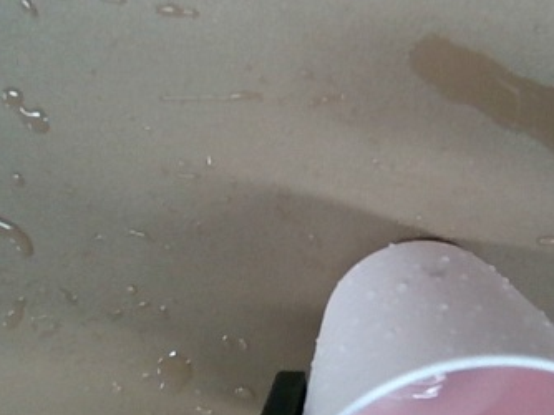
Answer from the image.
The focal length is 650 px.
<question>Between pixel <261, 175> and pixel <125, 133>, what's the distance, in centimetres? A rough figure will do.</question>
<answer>4 cm</answer>
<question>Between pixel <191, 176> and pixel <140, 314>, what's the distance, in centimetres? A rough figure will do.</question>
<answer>5 cm</answer>
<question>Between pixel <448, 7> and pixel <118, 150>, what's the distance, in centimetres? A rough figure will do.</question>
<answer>10 cm</answer>
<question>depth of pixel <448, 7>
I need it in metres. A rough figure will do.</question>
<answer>0.17 m</answer>
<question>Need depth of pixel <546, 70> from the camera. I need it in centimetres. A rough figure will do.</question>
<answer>17 cm</answer>
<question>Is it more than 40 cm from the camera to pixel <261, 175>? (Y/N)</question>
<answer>N</answer>
